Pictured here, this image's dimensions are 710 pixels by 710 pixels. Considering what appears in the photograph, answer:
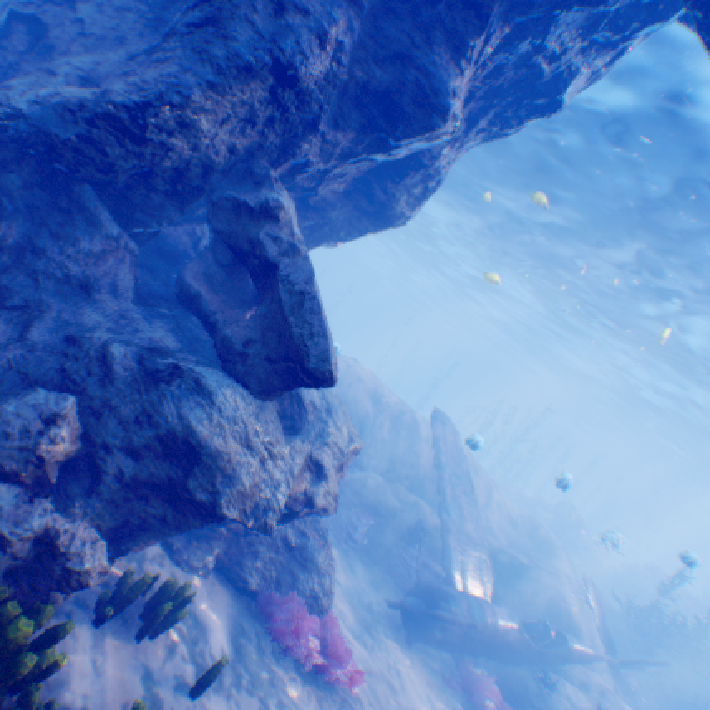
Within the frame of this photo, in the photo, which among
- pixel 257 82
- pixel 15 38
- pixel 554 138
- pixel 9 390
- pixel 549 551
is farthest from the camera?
pixel 549 551

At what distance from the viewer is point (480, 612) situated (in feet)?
45.9

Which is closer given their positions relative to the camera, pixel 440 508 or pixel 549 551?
pixel 440 508

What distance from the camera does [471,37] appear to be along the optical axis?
23.3 feet

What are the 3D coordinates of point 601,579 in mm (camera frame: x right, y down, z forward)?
(14021, 12921, 33674)

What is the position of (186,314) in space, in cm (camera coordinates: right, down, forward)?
(-263, -64, 792)

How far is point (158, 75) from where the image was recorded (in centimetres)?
595

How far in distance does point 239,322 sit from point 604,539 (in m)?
14.3

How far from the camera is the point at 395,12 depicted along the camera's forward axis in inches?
282

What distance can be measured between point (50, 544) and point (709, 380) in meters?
30.8

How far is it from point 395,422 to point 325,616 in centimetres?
1123

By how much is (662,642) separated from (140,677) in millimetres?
22732

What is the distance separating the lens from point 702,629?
23.2 metres

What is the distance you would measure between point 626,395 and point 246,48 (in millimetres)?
44251

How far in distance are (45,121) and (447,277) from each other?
44014 mm

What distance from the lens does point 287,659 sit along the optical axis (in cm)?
824

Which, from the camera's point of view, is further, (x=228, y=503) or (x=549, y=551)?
(x=549, y=551)

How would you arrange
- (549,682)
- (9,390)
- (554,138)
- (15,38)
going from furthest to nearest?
(554,138) > (549,682) > (15,38) > (9,390)

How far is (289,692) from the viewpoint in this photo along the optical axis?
762 cm

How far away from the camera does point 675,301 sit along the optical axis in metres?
22.1

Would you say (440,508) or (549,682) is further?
(440,508)

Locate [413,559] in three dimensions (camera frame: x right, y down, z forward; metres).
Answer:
(1.51, 5.60, 15.31)

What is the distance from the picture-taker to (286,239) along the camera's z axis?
6.47 meters
